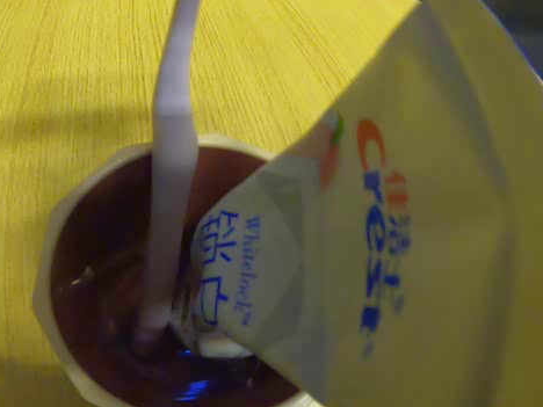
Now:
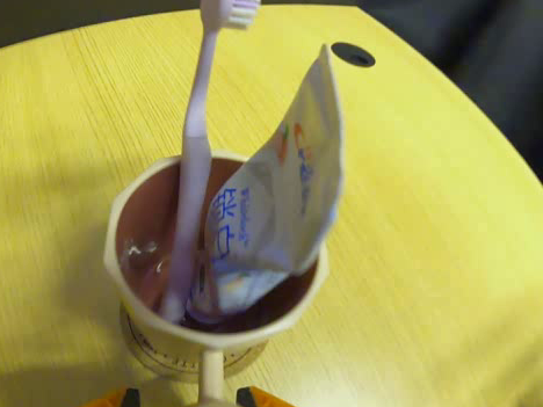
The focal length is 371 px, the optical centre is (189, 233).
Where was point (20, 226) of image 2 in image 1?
[252, 132]
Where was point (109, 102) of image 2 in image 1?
[327, 43]
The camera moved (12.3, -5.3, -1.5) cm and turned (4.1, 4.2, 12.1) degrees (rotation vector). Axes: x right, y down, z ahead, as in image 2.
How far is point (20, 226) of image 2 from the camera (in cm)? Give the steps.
Match in image 1: (252, 132)
Lens distortion: too large to triangulate
Estimated depth: about 23.5 cm
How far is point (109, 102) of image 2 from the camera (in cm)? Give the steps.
Match in image 1: (327, 43)
Lens distortion: too large to triangulate
Estimated depth: about 28.8 cm
